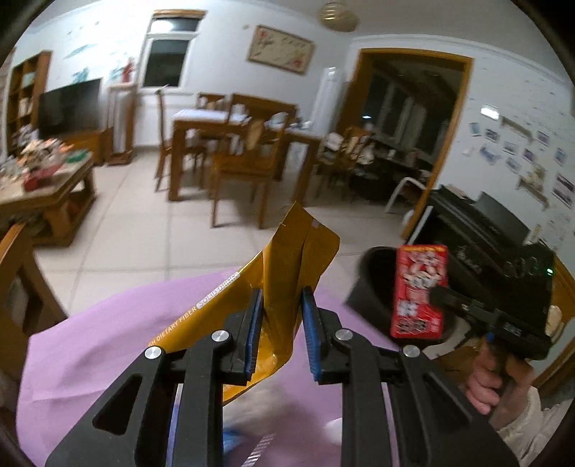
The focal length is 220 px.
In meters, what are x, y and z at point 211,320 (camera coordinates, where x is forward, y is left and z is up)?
(0.112, 0.039, -0.043)

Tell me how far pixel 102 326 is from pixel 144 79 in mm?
3666

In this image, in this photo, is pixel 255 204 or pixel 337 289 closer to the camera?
pixel 337 289

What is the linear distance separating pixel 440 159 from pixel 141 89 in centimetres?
404.8

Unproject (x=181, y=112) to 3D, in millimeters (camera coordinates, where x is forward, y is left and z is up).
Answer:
(1677, 957, 1211)

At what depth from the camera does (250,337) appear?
0.257 feet

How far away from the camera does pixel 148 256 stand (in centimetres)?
125.1

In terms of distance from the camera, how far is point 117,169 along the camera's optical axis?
7.084 ft

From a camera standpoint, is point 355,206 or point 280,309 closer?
point 280,309

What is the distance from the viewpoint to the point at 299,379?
0.216 metres

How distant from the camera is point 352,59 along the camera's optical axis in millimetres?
2907

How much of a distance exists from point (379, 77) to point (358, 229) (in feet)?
11.540

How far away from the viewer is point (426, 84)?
111.41 inches

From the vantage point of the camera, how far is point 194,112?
68.32 inches

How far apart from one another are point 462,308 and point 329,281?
4.722 feet

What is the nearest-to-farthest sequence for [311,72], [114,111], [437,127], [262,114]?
[262,114] → [114,111] → [311,72] → [437,127]

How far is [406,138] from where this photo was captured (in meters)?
4.327
